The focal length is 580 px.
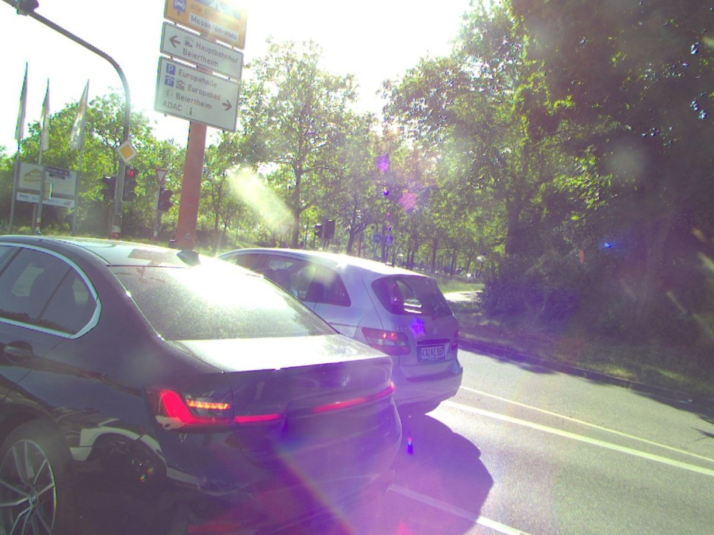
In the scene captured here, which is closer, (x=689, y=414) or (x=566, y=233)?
(x=689, y=414)

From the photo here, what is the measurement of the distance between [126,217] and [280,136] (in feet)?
162

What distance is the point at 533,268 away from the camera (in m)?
16.9

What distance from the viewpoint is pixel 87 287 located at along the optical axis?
2857 mm

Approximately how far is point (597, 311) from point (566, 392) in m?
6.77

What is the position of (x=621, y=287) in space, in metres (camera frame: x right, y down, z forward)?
(7.15, 0.51, 15.17)

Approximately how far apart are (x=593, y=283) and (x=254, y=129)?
81.9 feet

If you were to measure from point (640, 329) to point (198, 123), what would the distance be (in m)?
11.3

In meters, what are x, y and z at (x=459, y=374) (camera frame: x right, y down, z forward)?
(1.06, 1.06, 5.85)

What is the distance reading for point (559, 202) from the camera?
1552 cm

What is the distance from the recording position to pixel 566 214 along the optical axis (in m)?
15.3

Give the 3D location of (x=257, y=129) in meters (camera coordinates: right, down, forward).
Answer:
(-5.83, -7.88, 34.75)

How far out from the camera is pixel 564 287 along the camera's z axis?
15080 mm

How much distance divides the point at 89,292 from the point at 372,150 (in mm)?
33948

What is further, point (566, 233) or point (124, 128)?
point (124, 128)

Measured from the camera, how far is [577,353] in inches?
490

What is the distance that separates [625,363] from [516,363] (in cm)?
228

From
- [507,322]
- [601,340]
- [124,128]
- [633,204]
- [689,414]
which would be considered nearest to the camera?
[689,414]

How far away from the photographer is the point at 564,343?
1397cm

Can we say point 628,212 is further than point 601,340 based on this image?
No

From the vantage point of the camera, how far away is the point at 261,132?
3521 cm

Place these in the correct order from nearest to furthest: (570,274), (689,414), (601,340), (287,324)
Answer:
(287,324), (689,414), (601,340), (570,274)

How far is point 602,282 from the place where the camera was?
51.0 feet
